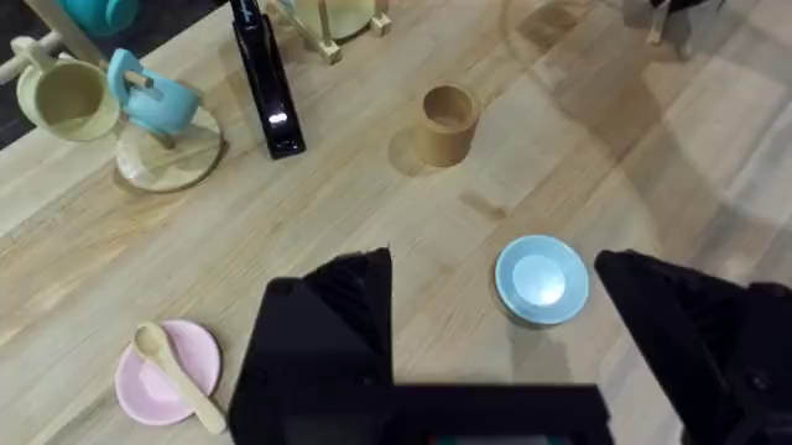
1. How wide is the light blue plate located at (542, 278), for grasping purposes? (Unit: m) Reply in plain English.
Measured across, the light blue plate located at (542, 278) comes to 0.081 metres.
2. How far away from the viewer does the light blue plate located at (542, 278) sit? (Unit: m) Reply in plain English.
The light blue plate located at (542, 278) appears at a camera distance of 0.392 metres.
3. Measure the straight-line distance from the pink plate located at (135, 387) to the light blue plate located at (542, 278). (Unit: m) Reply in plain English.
The vector from the pink plate located at (135, 387) to the light blue plate located at (542, 278) has a length of 0.342 metres.
